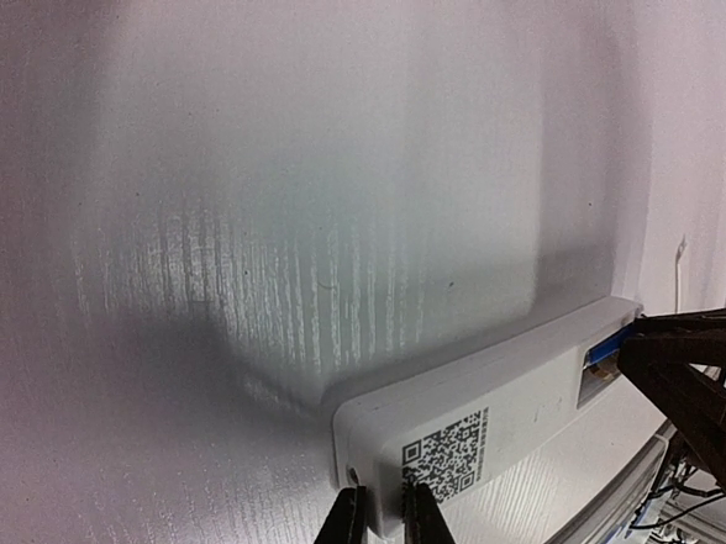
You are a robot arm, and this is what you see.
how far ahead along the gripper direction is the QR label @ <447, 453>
about 0.008 metres

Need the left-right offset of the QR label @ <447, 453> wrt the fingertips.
0.016 metres right

